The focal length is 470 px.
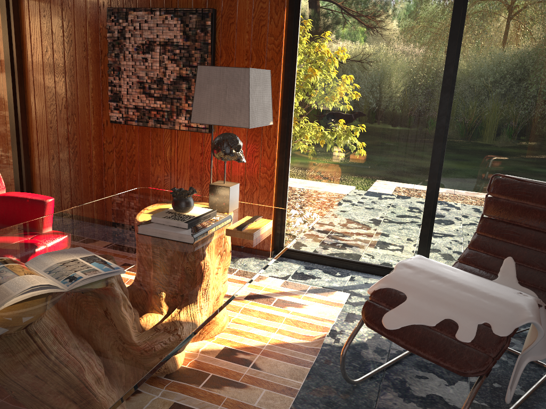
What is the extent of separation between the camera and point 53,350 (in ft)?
3.86

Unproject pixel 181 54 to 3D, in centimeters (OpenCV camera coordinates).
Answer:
(-67, -109, 345)

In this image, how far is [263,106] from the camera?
2.37 m

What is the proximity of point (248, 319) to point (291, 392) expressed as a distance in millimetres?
667

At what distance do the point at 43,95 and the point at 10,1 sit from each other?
0.77 metres

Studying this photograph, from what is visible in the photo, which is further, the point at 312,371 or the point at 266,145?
the point at 266,145

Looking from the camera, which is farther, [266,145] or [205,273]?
[266,145]

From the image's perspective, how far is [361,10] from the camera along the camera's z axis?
308cm

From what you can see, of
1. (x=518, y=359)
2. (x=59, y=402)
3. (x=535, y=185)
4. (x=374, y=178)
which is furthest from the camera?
(x=374, y=178)

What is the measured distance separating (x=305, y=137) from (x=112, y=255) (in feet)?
6.33

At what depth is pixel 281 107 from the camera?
339 cm

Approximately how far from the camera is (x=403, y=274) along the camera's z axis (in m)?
2.11

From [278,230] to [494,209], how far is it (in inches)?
49.9

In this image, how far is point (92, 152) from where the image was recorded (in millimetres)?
4005

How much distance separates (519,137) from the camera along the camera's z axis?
2959mm

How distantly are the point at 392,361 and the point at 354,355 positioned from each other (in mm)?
190

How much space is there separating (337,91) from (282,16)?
2.06ft

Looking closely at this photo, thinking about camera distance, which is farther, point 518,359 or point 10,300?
point 518,359

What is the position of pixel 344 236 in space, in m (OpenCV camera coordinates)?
(0.52, 0.23, 3.46)

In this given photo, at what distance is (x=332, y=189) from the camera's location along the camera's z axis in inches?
134

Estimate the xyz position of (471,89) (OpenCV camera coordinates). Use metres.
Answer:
(1.26, -0.73, 3.00)

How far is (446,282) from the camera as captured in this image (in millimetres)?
2004

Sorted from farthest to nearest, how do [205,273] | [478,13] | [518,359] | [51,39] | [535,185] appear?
[51,39] → [478,13] → [535,185] → [518,359] → [205,273]
